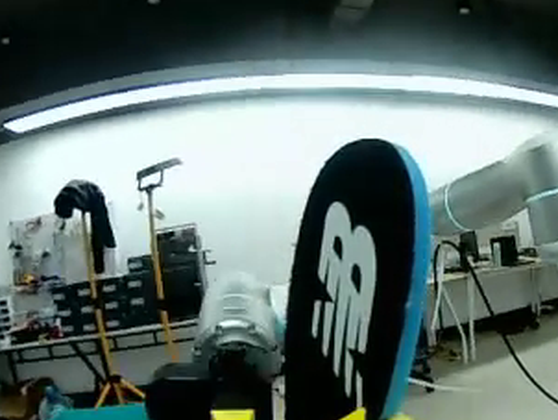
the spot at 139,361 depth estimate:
329 centimetres
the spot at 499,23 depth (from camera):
359 centimetres
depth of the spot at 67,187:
257 centimetres
